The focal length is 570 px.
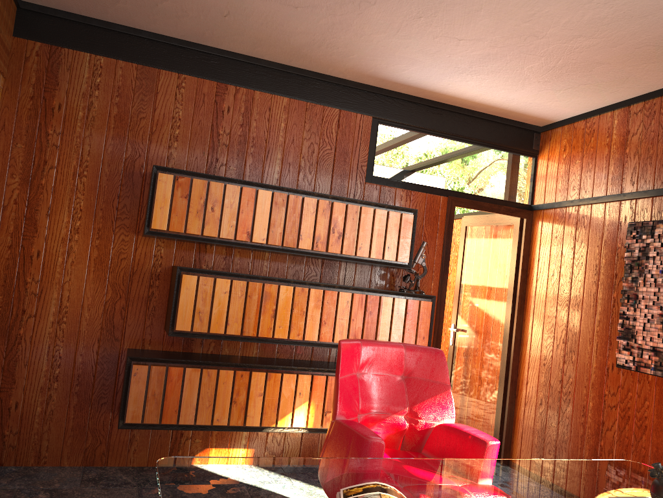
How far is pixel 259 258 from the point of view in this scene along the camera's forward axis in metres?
3.67

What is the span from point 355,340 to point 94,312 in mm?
1605

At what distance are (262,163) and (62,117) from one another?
1186 mm

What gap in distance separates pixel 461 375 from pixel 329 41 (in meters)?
2.90

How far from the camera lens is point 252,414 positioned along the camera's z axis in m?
3.32

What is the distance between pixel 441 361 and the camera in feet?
9.03

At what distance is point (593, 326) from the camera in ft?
12.1

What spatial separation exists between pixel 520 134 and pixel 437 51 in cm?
141

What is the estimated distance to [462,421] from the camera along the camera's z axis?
469 cm

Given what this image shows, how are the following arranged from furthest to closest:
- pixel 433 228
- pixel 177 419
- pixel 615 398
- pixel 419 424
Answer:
pixel 433 228, pixel 615 398, pixel 177 419, pixel 419 424

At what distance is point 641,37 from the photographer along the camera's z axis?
111 inches

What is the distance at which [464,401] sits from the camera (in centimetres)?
470

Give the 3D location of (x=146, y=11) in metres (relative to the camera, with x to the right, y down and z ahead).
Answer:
(-1.03, -1.31, 3.18)

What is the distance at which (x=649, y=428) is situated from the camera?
10.6ft

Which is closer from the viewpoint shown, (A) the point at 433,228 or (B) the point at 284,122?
(B) the point at 284,122

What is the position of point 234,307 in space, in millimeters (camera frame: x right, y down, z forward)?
(-555, 332, 3292)

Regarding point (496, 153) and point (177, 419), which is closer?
point (177, 419)

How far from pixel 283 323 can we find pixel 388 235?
0.86 m

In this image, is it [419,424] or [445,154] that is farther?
[445,154]

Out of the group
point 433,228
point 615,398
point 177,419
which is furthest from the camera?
point 433,228

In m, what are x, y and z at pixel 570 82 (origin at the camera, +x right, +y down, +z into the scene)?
(1.45, -1.01, 3.48)

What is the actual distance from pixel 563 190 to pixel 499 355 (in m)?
1.33

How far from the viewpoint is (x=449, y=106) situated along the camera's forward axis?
413cm
